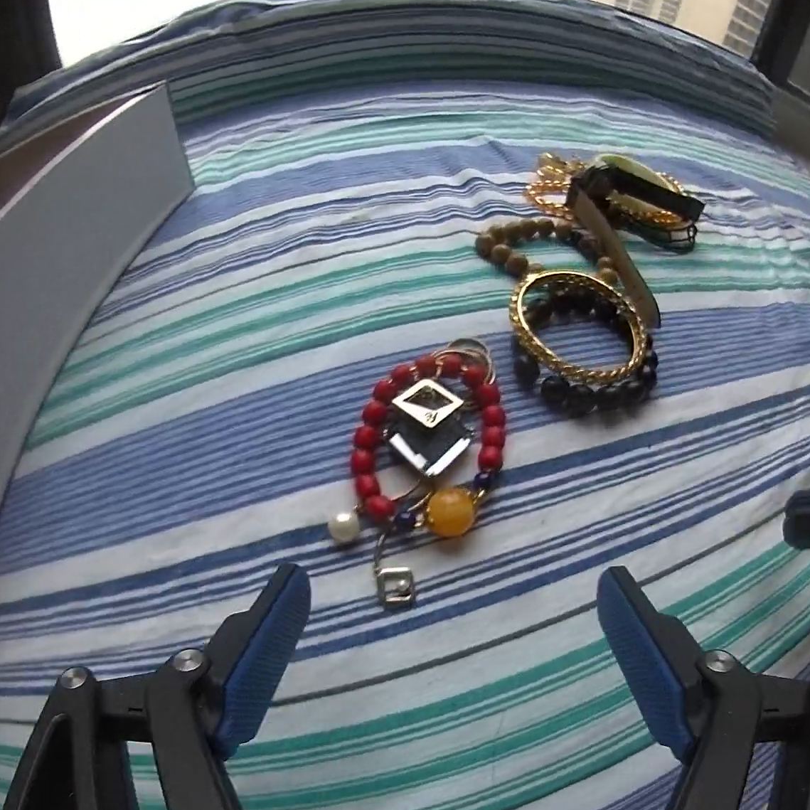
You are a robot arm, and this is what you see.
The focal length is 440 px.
What's the z-distance of the amber bead from the camera (cm)? A rough figure will do. Spell it out.

Fifteen centimetres.

What's the z-distance of the pearl from the camera (cm)? A rough figure will do. Spell it out.

Fifteen centimetres.

What's the z-distance of the small buckle charm from the camera (cm)? A rough figure will do. Spell it out.

Fifteen centimetres.

What's the z-distance of the striped sheet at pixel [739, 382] from the camera (cm)? A rough figure will do. Spell it out.

Twenty centimetres.

What is the direct line distance between the pearl at pixel [343, 530] and the small buckle charm at pixel [398, 589] (cm)? A rough figure will do. Spell it out.

Three centimetres.

Next, the distance between the amber bead at pixel [451, 514] and the striped sheet. Use cm. A rough figure will do. Spell it out.

Eighteen centimetres.

